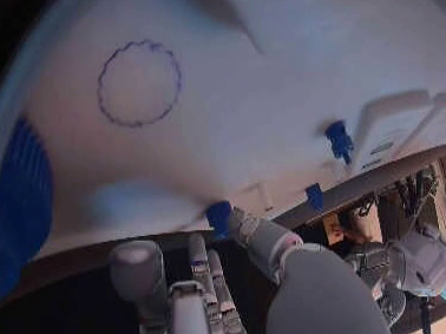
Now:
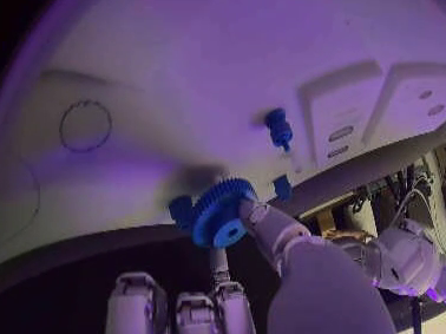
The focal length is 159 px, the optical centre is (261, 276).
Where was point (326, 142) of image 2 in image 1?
[368, 154]
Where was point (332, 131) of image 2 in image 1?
[376, 146]
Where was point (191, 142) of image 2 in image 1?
[253, 143]
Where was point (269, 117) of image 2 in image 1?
[331, 129]
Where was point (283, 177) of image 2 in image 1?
[316, 184]
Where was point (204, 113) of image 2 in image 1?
[279, 114]
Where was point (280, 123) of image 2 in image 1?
[343, 137]
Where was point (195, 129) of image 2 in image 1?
[262, 129]
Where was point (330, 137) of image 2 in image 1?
[373, 150]
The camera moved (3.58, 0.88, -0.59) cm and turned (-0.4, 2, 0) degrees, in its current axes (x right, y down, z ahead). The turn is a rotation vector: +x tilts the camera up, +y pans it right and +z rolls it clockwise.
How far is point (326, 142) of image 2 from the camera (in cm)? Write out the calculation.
Same point in image 1: (368, 154)
Lens distortion: too large to triangulate
Depth ~ 12.2 cm
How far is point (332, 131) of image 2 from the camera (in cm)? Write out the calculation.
Same point in image 1: (376, 146)
Lens distortion: too large to triangulate
Depth ~ 10.7 cm
